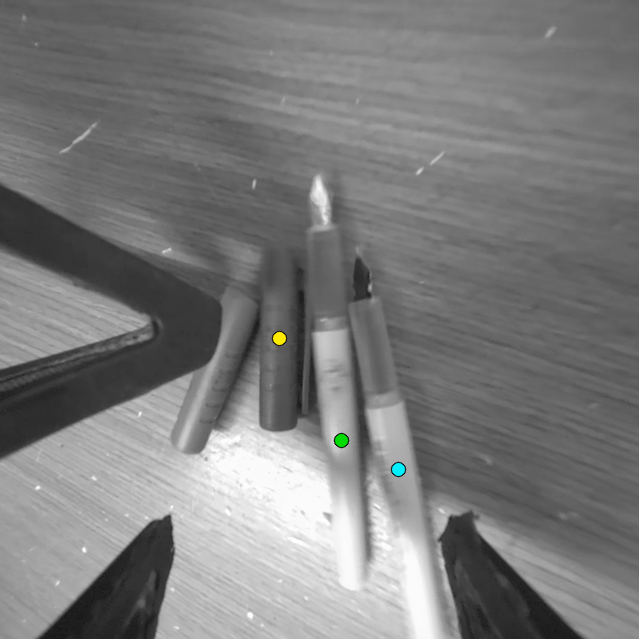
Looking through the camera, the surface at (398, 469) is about 4.5 inches away.
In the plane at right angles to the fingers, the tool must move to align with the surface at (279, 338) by 0.4 inches to the left and 1.2 inches up.
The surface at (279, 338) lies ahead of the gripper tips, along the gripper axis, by 1.7 inches.
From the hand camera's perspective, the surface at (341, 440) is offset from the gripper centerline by 0.2 inches up.
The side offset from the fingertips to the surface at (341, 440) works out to 0.4 inches to the right.
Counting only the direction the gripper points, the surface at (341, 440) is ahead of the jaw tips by 1.1 inches.
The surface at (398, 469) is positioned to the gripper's right.
